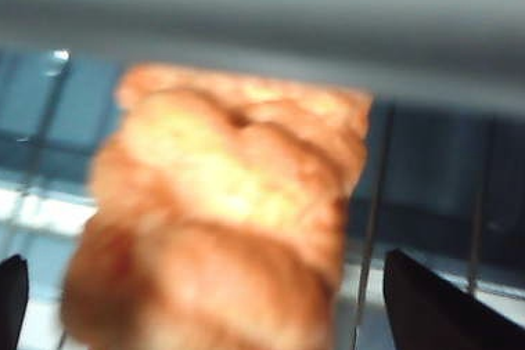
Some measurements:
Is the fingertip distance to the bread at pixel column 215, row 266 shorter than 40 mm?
yes
